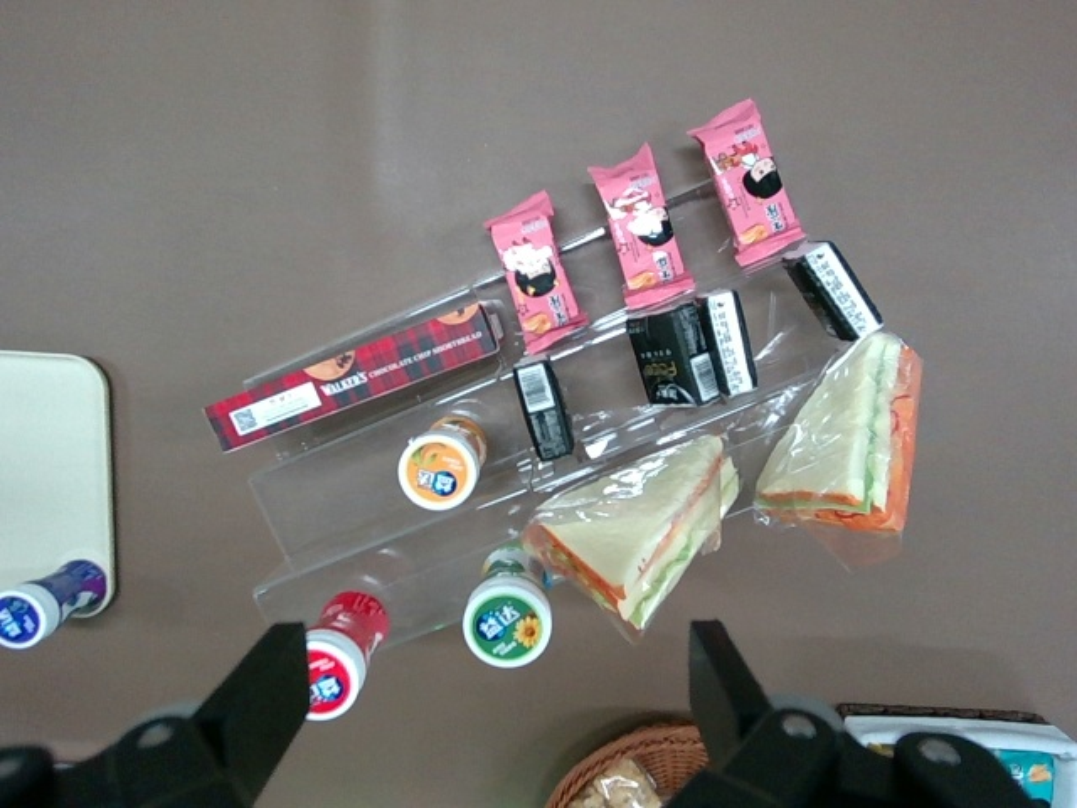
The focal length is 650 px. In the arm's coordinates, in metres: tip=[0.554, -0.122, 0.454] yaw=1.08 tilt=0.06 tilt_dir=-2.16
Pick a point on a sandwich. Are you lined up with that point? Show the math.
Sandwich: pixel (623, 534)
Going straight down, the gripper lands at: (559, 424)
Offset right in the picture ~ 0.041 m
Offset up in the picture ~ -0.053 m
Picture right, in the arm's axes = (cos(yaw), sin(yaw)) = (cos(1.08), sin(1.08)) = (0.471, 0.882)
Picture up, in the arm's axes = (-sin(yaw), cos(yaw)) = (-0.882, 0.471)
Move = offset right * picture right + offset up * picture up = 0.041 * (0.471, 0.882) + (-0.053) * (-0.882, 0.471) = (0.066, 0.011) m
Target = tip + move = (0.554, -0.122) + (0.066, 0.011) = (0.620, -0.111) m
Distance to move = sqrt(0.066**2 + 0.011**2) = 0.067 m
Lined up (within 0.02 m)? 0.067 >= 0.02, so no
